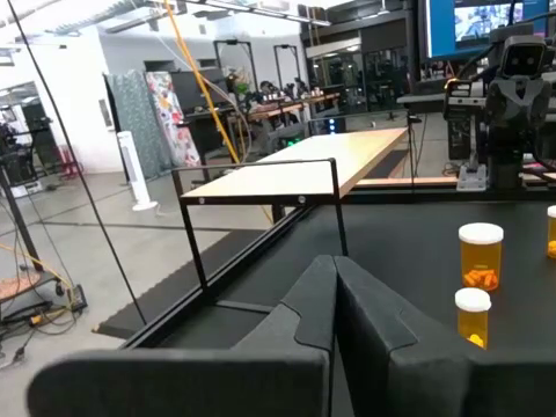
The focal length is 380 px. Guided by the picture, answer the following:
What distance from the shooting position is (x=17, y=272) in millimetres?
2778

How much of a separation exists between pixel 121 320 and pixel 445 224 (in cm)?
207.8

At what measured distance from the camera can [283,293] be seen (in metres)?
0.491

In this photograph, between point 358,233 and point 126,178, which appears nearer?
point 358,233

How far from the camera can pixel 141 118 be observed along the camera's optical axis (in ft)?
16.263

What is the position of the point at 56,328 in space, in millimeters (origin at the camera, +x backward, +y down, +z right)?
(-2253, 708, -1305)

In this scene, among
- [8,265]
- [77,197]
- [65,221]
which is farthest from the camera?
[77,197]

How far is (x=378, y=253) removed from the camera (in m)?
0.556

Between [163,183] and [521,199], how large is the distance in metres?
5.022

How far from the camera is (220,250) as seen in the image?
2963mm

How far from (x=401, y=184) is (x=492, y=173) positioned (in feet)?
0.603

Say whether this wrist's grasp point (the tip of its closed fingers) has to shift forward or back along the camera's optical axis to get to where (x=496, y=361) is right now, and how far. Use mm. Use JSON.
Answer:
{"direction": "back", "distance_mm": 75}

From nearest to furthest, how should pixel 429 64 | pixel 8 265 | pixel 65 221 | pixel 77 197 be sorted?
1. pixel 429 64
2. pixel 8 265
3. pixel 65 221
4. pixel 77 197

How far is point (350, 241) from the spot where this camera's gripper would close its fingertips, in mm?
513

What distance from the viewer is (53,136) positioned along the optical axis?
5397mm

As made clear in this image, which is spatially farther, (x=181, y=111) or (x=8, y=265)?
(x=181, y=111)

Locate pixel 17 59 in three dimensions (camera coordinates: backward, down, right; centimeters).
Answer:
(-516.3, -198.8, -346.6)

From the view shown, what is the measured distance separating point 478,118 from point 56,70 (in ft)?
20.079

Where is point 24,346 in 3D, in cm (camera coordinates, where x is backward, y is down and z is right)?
(-210.6, 76.2, -138.9)

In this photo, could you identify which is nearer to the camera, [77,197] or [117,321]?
[117,321]

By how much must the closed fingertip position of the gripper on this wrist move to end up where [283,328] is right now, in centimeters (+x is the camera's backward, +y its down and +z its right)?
(4.3, 0.1, -1.5)

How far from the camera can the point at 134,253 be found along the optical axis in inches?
127.15

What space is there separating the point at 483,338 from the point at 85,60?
6115 millimetres

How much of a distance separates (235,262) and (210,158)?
4.530 m

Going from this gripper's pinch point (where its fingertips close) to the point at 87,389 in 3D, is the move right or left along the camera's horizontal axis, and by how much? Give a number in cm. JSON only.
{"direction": "left", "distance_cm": 3.4}

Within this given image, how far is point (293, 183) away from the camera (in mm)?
427

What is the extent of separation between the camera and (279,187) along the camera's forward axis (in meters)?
0.420
